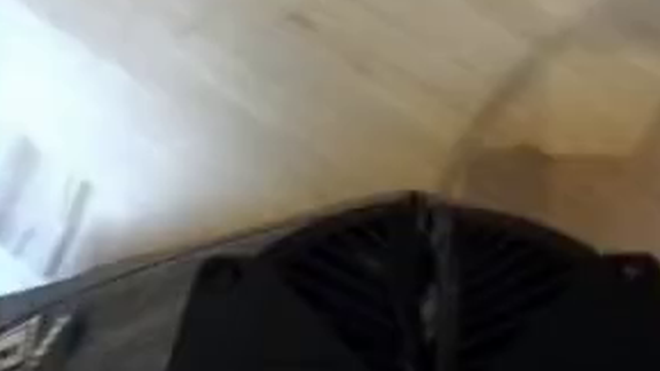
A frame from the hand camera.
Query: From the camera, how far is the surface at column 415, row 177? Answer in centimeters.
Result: About 30.7 centimeters.
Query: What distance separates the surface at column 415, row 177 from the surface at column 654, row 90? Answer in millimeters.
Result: About 90 millimeters.
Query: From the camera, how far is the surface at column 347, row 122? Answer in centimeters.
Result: About 31.4 centimeters.
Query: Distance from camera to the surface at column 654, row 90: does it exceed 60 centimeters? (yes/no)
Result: No.
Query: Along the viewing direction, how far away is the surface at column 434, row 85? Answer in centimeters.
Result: About 30.1 centimeters.
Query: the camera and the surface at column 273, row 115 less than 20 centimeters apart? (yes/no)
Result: No.
